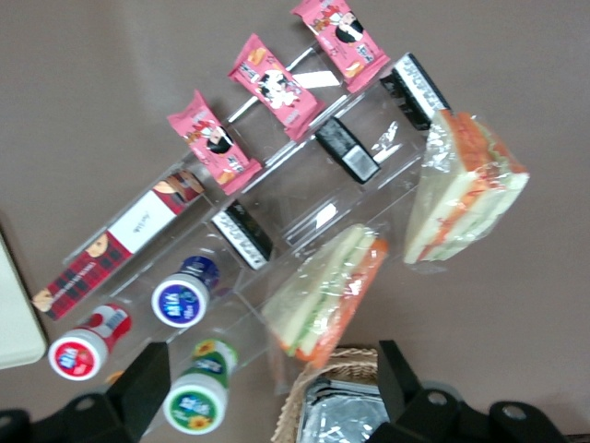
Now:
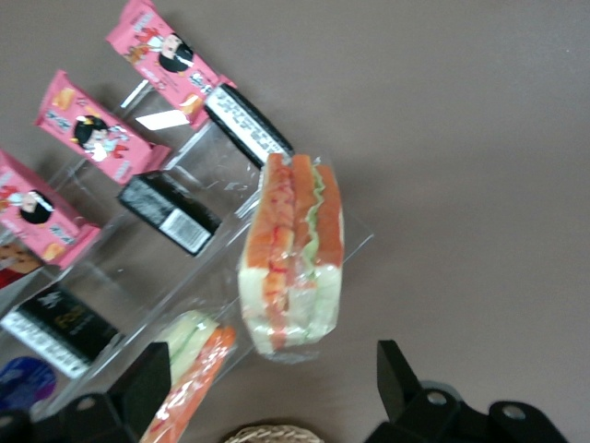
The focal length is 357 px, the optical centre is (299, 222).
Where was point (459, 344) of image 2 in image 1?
[527, 299]
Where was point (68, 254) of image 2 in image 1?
[234, 181]
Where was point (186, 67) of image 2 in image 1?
[355, 40]
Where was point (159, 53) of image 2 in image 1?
[337, 27]
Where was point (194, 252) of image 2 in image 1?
[363, 180]
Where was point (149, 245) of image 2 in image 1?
[285, 184]
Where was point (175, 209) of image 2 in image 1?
[356, 146]
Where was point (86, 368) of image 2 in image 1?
[265, 262]
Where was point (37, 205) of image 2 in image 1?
[221, 138]
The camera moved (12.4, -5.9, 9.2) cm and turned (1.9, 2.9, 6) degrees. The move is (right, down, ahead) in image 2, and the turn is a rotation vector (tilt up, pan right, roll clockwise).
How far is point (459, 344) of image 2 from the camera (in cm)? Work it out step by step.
Same point in image 1: (527, 299)
Lens distortion: small
Without the rotation = (527, 299) rotated by (-1.9, -2.9, -6) degrees = (511, 286)
Parallax in y = 286 - 344 = -58 px
Pixels from centre = 286 - 222 = 64 px
Depth = (focal length * move down - pixels from centre * move ahead) / parallax = (357 * (-5.9) - 64 * 9.2) / (-58) = (-2106.3 - 588.8) / (-58) = -2695.1 / (-58) = 46.5 cm
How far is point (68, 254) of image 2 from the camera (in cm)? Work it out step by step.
Same point in image 1: (234, 181)
Lens distortion: small
Without the rotation = (234, 181) rotated by (-1.9, -2.9, -6) degrees = (212, 201)
Parallax in x = 212 - 68 = 144 px
Pixels from centre = 212 - 299 = -87 px
Depth = (focal length * move right - pixels from centre * move ahead) / parallax = (357 * 12.4 - (-87) * 9.2) / 144 = (4426.8 - (-800.4)) / 144 = 5227.2 / 144 = 36.3 cm
